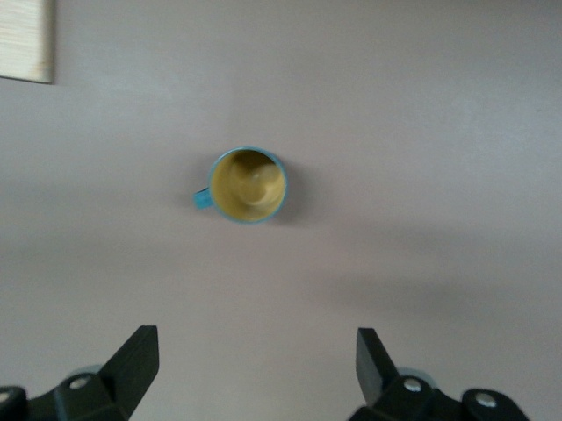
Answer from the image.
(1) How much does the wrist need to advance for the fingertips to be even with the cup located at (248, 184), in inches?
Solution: 11.7 in forward.
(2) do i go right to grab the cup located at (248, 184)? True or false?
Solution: false
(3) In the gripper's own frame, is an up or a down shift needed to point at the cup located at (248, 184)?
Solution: Up.
